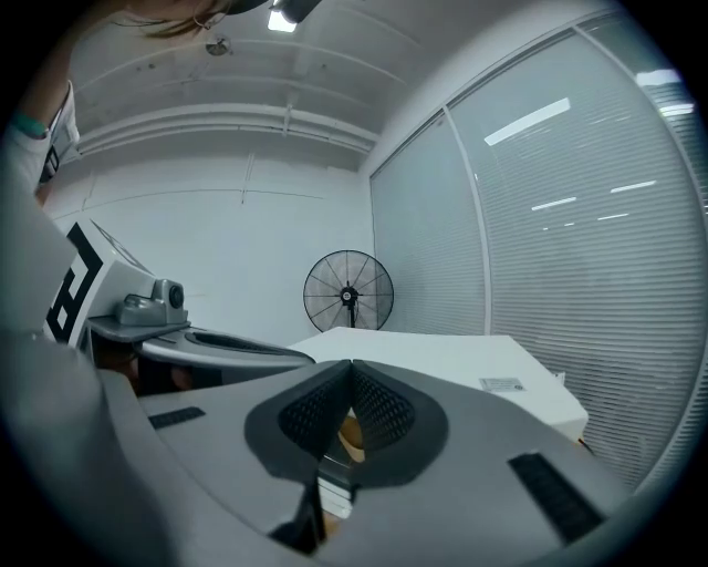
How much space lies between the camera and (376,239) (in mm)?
1706

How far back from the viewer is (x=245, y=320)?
1420mm

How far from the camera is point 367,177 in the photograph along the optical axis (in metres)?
1.804

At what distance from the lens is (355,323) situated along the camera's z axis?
4.849 ft

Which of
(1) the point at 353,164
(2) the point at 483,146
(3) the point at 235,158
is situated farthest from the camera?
(1) the point at 353,164

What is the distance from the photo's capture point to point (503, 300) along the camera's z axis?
0.653 m

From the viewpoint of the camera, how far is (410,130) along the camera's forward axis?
43.13 inches

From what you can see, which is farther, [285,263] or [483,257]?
[285,263]

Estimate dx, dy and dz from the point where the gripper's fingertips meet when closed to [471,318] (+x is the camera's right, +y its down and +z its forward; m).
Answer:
(0.660, 0.168, 0.711)

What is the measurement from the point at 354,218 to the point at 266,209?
1.002 meters

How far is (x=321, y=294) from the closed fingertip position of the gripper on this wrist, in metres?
1.342

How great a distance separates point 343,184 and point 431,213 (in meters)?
1.322

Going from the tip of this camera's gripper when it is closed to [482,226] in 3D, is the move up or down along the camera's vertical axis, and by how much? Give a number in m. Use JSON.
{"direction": "up", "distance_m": 0.331}

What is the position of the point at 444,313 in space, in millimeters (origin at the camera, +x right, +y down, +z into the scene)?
(571, 225, 994)

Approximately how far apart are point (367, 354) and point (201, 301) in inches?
70.45

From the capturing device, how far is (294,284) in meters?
1.637

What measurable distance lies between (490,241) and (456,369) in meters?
0.825

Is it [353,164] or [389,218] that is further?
[353,164]

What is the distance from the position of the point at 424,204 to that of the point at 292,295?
1433mm

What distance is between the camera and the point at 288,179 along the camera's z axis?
65.32 inches

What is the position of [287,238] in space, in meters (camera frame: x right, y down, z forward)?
(-0.708, -0.417, 1.630)

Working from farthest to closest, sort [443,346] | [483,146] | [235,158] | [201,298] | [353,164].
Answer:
[353,164]
[235,158]
[201,298]
[483,146]
[443,346]

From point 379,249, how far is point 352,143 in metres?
1.269

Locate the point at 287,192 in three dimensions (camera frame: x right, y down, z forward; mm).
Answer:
(-757, -961, 1651)

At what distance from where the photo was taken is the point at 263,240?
1535 mm

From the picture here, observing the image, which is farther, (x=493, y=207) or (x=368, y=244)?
(x=368, y=244)

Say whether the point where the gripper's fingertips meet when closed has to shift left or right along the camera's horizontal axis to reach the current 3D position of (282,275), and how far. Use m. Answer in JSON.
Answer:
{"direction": "left", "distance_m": 0.724}
